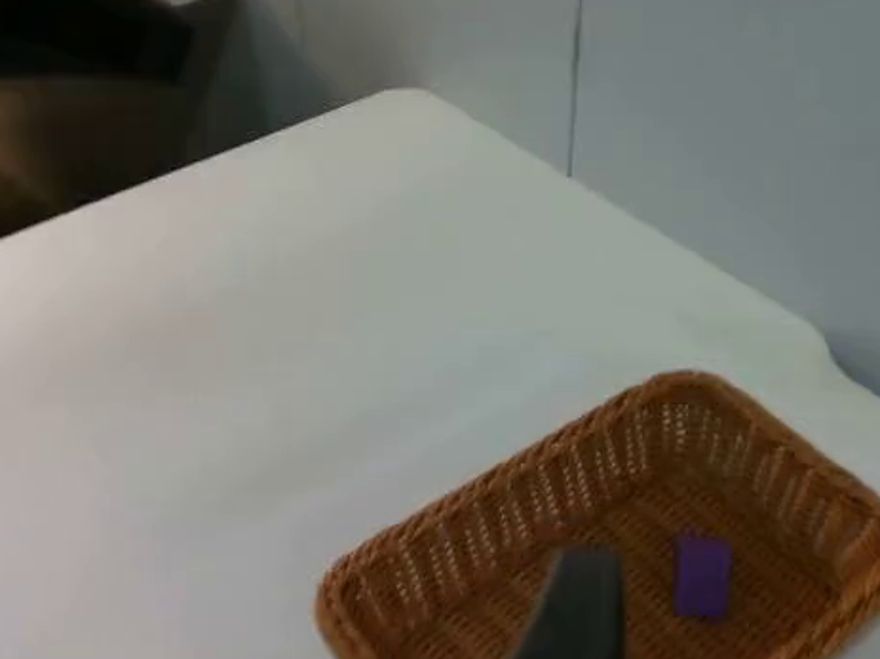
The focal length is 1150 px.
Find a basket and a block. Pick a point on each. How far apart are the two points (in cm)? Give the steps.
Basket: pixel (451, 555), depth ≈ 64.5 cm
Block: pixel (700, 576), depth ≈ 65.6 cm
Difference in the image plane ≈ 14.0 cm
Depth difference = 65.6 - 64.5 = 1.1 cm
Total distance = √(difference in the image plane² + depth difference²) = √(14.0² + 1.1²) = 14.0 cm
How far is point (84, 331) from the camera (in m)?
0.820
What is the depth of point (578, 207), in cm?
98.9
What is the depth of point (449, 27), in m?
1.057
